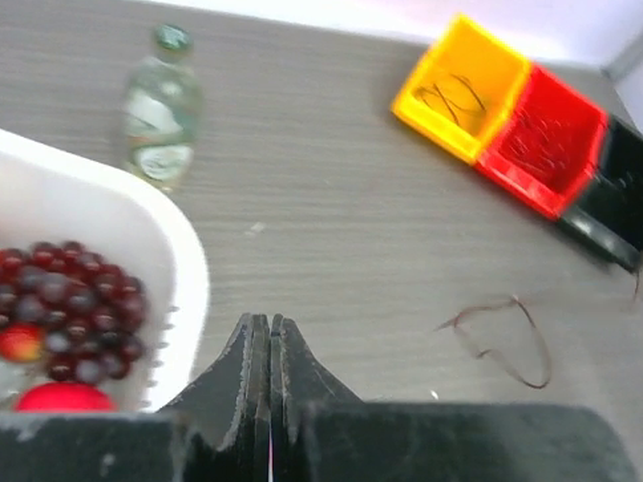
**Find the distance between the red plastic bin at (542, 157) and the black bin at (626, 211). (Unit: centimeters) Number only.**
12.8

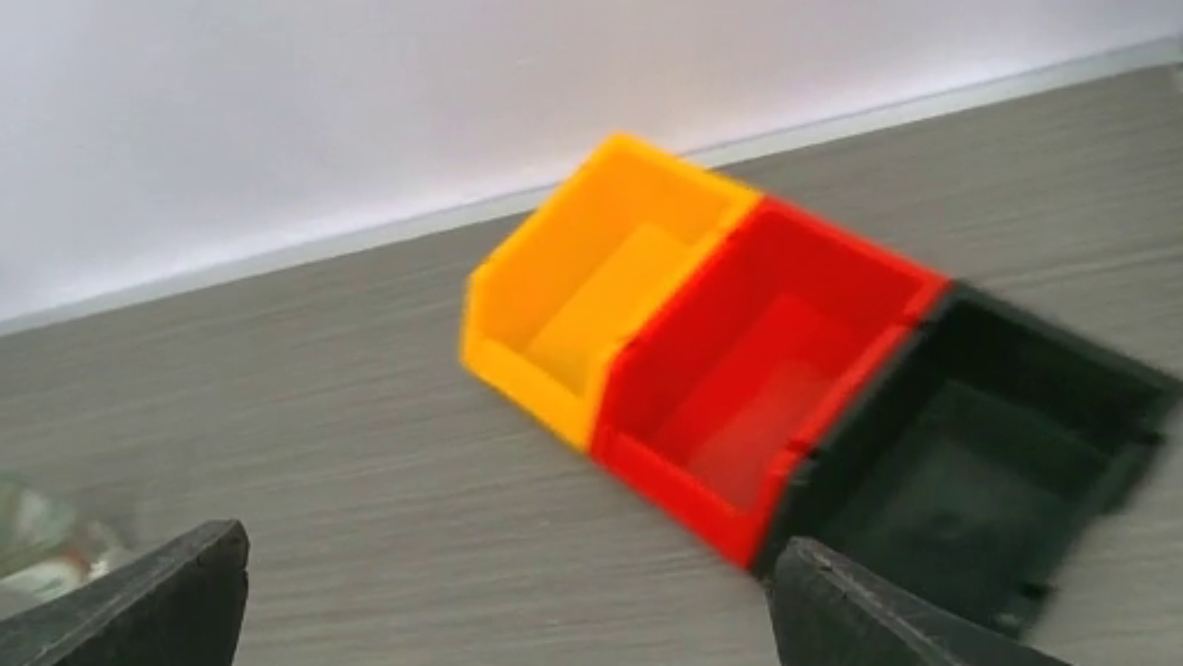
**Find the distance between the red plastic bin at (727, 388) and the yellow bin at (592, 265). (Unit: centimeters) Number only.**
14.1

